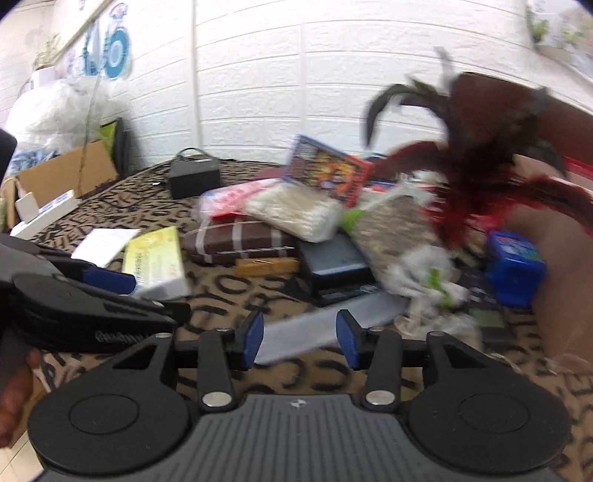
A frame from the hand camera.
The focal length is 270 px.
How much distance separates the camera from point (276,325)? 18.9 cm
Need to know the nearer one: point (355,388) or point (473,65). point (355,388)
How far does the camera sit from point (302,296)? 21.8 cm
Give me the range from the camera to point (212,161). 45.7 cm
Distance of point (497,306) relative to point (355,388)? 12.7 cm
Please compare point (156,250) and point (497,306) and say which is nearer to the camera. point (497,306)
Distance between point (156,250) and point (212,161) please 26.1 cm
